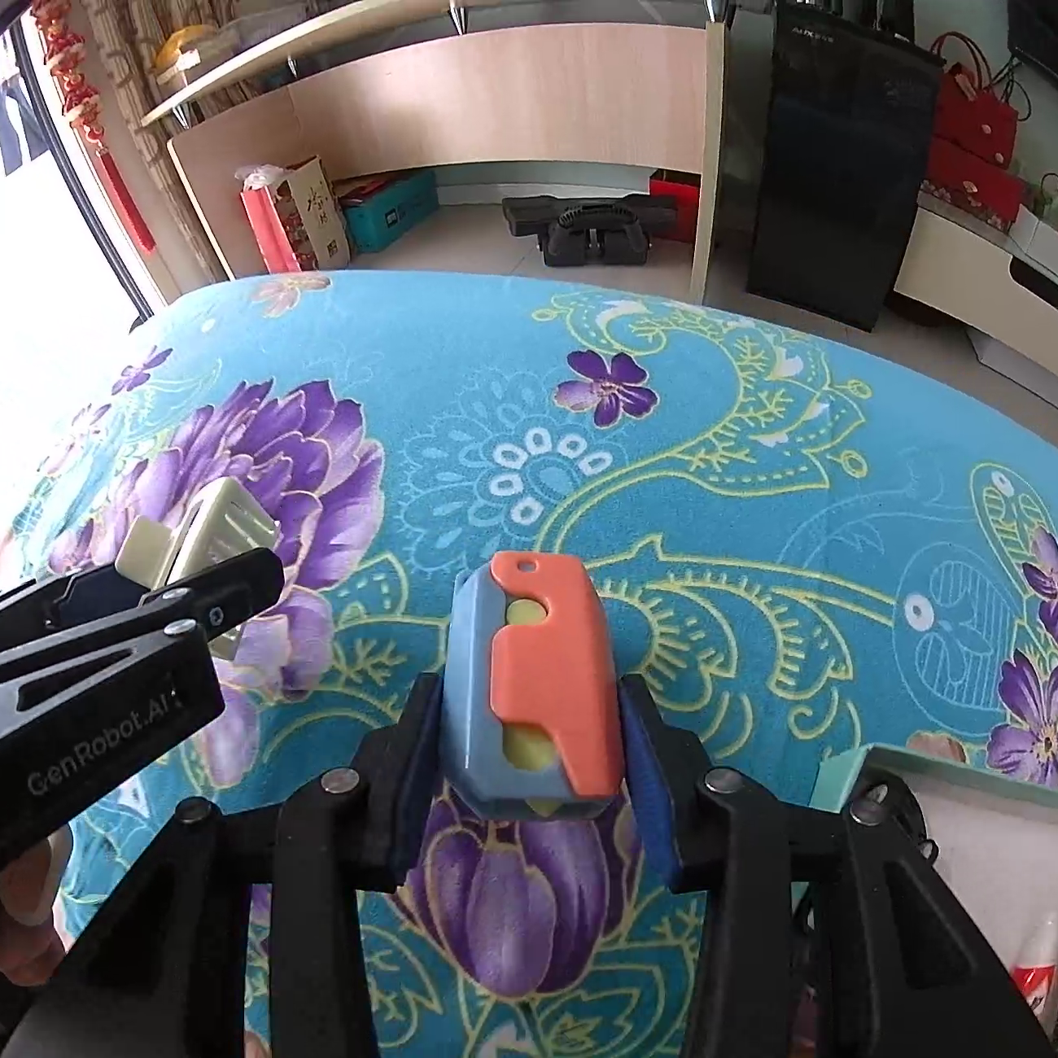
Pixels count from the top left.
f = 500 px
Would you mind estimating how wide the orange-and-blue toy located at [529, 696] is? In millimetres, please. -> Around 40 millimetres across.
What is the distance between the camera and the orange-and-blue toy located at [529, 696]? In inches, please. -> Around 4.2 inches.
